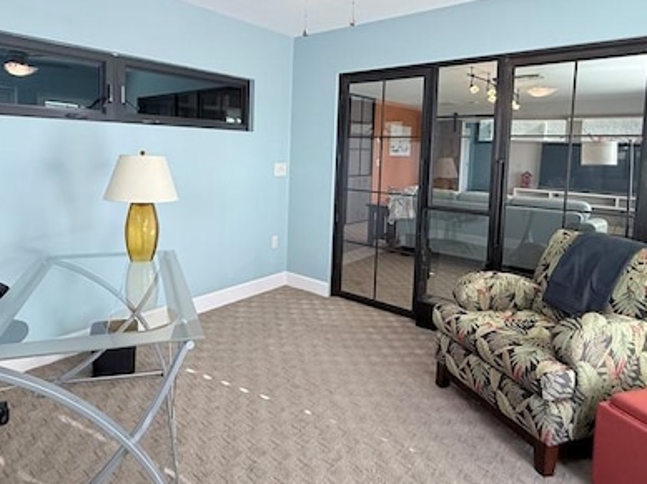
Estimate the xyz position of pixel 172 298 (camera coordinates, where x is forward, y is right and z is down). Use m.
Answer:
(1.80, -0.63, 0.22)

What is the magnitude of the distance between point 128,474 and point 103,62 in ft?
7.87

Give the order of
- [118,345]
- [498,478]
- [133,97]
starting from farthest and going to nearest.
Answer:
[133,97]
[498,478]
[118,345]

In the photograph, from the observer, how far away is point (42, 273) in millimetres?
2004

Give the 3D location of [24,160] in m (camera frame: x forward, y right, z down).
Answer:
(2.38, -1.80, -0.48)

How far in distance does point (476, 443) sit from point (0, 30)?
130 inches

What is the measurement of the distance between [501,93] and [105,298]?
2989 mm

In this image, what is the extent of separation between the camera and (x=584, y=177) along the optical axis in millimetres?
3107

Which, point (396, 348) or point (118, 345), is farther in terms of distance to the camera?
point (396, 348)

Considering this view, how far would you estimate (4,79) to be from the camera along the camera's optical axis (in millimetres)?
2262

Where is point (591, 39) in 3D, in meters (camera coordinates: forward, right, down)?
(2.86, 1.66, -1.30)

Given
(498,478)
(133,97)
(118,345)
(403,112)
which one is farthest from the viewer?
(403,112)

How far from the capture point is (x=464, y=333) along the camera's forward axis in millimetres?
2504

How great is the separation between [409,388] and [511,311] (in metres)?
0.74

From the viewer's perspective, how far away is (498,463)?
7.37 feet

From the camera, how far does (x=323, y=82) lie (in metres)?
4.02

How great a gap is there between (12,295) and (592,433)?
2.58 metres

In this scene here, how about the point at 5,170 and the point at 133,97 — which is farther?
the point at 133,97

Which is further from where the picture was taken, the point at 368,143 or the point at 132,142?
the point at 368,143

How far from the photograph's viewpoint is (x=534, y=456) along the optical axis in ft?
7.35

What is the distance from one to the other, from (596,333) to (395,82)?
242 centimetres

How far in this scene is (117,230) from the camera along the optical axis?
297 cm

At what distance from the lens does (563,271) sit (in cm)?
265
